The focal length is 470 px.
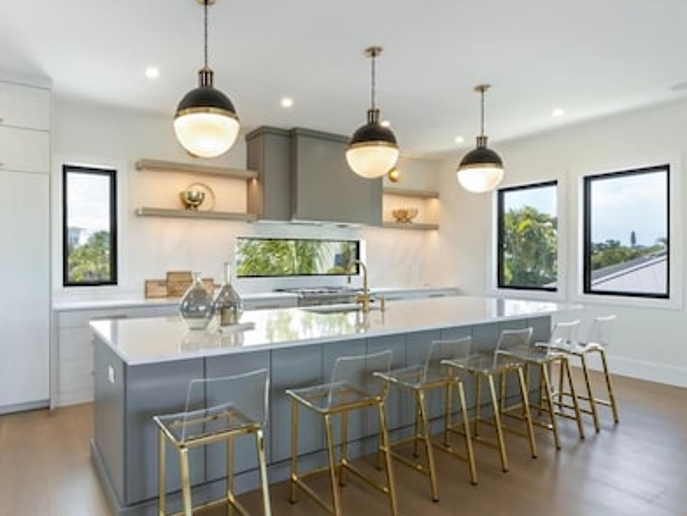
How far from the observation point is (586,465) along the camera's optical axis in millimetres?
3101

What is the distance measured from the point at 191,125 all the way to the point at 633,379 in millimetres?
5004

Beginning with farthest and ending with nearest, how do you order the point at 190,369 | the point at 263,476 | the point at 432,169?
the point at 432,169
the point at 190,369
the point at 263,476

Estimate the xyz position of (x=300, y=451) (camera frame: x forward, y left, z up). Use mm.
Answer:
(2649, 263, -1106)

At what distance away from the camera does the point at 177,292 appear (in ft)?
15.4

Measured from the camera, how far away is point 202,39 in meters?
3.06

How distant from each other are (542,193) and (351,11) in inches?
160

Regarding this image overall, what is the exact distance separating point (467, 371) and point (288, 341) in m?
1.55

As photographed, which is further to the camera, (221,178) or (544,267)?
(544,267)

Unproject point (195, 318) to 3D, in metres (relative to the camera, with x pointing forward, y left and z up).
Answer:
(2.49, 0.83, -0.34)

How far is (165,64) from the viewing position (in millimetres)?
3376

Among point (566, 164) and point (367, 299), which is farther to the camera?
point (566, 164)

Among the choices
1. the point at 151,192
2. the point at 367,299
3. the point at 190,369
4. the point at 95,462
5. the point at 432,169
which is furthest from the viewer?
the point at 432,169

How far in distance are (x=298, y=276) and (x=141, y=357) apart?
400 cm

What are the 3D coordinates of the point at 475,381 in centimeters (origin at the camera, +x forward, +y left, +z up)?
(365, -93, -92)

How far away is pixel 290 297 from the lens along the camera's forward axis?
508cm

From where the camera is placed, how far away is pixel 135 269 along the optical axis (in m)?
4.52

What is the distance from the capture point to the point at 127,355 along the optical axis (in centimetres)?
185

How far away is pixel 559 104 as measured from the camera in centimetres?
482

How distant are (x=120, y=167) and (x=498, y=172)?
135 inches

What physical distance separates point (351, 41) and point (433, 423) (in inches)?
107

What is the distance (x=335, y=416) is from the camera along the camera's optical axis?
2803 mm

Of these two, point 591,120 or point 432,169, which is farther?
point 432,169
